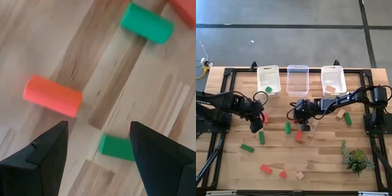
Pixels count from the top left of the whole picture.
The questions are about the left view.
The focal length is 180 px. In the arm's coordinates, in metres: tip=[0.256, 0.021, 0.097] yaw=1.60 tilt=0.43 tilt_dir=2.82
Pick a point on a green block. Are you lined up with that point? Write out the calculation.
Green block: pixel (117, 147)
Going straight down, the gripper lands at: (80, 119)
Gap right in the image: about 0.043 m
Gap up in the image: about -0.033 m
Image right, in the arm's axes = (cos(yaw), sin(yaw)) = (cos(1.60), sin(1.60)) = (-0.029, 1.000)
Image up, in the arm's axes = (-sin(yaw), cos(yaw)) = (-1.000, -0.029)
Move = gap right * image right + gap up * image up = 0.043 * (-0.029, 1.000) + (-0.033) * (-1.000, -0.029) = (0.032, 0.044) m
New position = tip + move = (0.256, 0.021) + (0.032, 0.044) = (0.288, 0.065) m
Length of the move = sqrt(0.032^2 + 0.044^2) = 0.054 m
Lined up (within 0.02 m)? 0.054 >= 0.02, so no
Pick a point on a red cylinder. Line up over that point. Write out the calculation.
Red cylinder: pixel (53, 96)
Going straight down, the gripper lands at: (80, 119)
Gap right in the image: about -0.033 m
Gap up in the image: about 0.027 m
Image right, in the arm's axes = (cos(yaw), sin(yaw)) = (cos(1.60), sin(1.60)) = (-0.029, 1.000)
Image up, in the arm's axes = (-sin(yaw), cos(yaw)) = (-1.000, -0.029)
Move = gap right * image right + gap up * image up = -0.033 * (-0.029, 1.000) + 0.027 * (-1.000, -0.029) = (-0.026, -0.034) m
New position = tip + move = (0.256, 0.021) + (-0.026, -0.034) = (0.230, -0.013) m
Length of the move = sqrt((-0.026)^2 + (-0.034)^2) = 0.043 m
Already lined up (within 0.02 m)? 0.043 >= 0.02, so no
